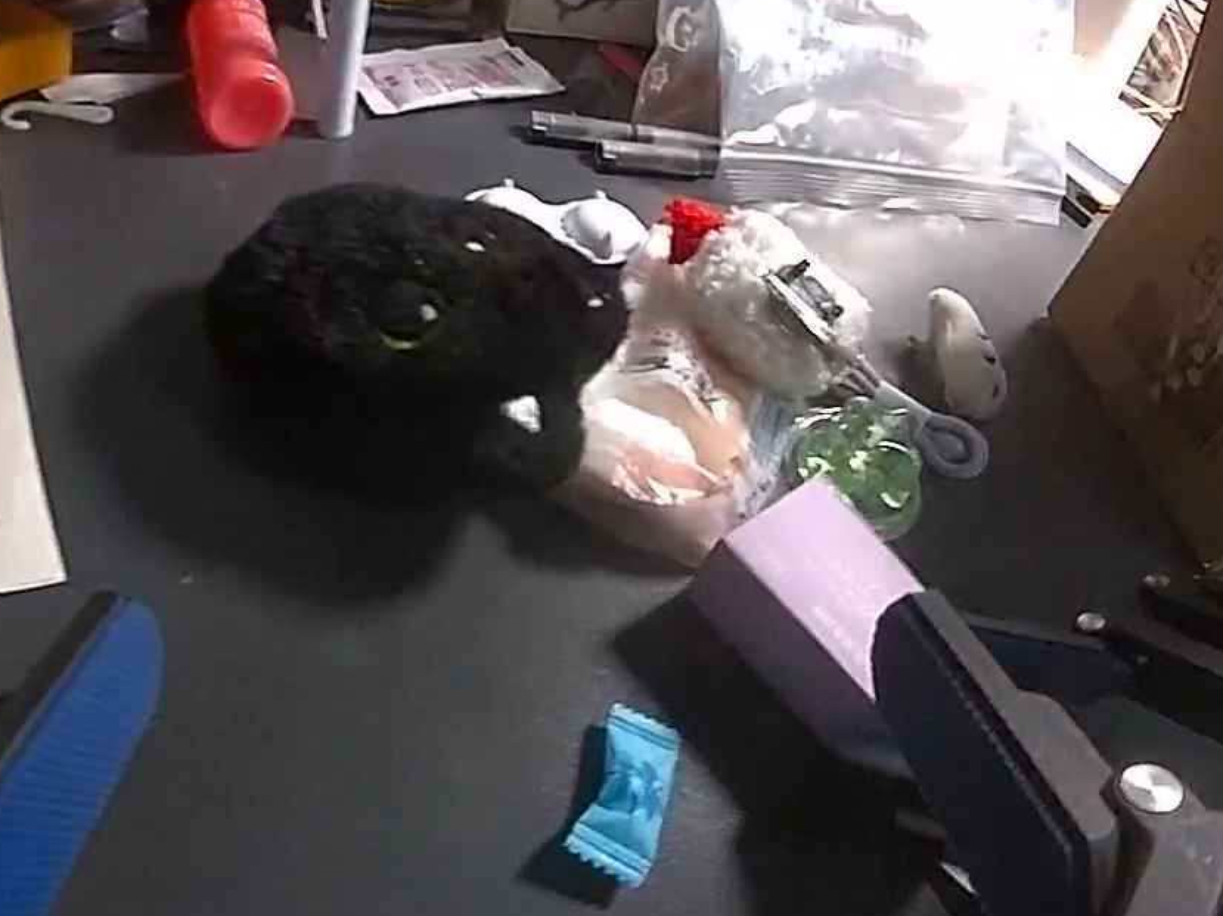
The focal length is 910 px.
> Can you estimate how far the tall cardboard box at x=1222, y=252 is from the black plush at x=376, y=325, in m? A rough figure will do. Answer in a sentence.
I get 0.29m.
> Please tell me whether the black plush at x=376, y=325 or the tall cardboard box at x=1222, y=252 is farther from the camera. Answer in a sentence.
I think the tall cardboard box.
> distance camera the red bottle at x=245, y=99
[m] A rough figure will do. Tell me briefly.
Depth: 0.29m.
